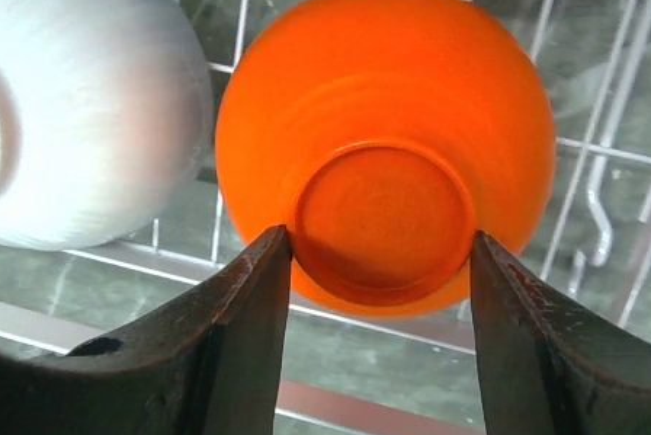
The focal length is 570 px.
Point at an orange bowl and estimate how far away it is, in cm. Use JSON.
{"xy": [385, 127], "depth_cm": 13.9}
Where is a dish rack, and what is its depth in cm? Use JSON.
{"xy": [596, 249], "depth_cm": 25.5}
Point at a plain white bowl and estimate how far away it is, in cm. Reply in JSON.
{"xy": [69, 104], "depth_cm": 17.0}
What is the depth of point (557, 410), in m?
0.075
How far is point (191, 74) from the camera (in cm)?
20.1
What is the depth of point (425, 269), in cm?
14.5
